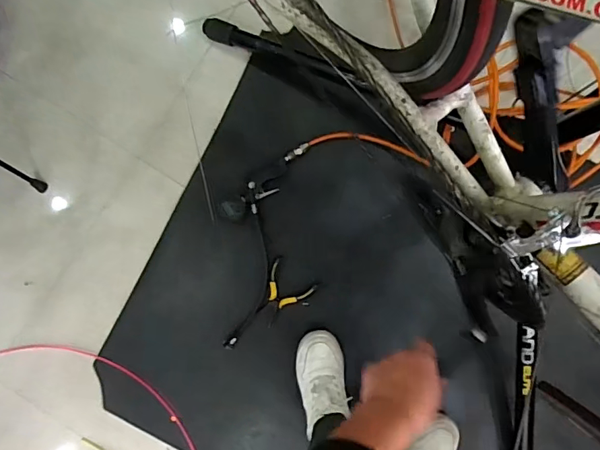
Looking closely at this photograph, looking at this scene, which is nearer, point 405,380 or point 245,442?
point 405,380

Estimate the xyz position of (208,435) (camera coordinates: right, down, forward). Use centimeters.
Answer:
(-21.3, 48.9, 109.7)

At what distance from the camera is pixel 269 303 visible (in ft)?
3.60

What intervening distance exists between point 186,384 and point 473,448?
678 mm

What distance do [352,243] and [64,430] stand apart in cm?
82.3

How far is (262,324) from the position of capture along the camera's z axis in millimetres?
1097

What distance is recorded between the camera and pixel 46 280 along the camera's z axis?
45.63 inches

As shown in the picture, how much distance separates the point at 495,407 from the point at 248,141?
85.6 centimetres

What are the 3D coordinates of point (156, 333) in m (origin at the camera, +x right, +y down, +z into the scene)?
(-0.345, 0.260, 1.136)

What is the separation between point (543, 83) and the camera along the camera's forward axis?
1.287ft

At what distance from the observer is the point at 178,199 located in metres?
1.16

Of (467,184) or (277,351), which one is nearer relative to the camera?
(467,184)

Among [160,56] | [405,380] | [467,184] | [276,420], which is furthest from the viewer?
[160,56]

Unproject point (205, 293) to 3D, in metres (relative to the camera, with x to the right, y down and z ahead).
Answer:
(-0.233, 0.169, 1.165)

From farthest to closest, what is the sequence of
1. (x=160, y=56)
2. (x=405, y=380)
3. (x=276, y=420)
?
(x=160, y=56)
(x=276, y=420)
(x=405, y=380)

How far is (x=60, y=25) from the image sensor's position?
1196 millimetres

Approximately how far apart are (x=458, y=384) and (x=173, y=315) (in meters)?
0.69

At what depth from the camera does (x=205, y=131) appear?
1.15 m

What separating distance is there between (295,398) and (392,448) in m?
0.64

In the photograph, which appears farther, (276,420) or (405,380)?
(276,420)

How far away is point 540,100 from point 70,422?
1182mm

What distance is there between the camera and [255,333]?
3.616 ft

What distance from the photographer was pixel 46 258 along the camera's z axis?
116.1 cm
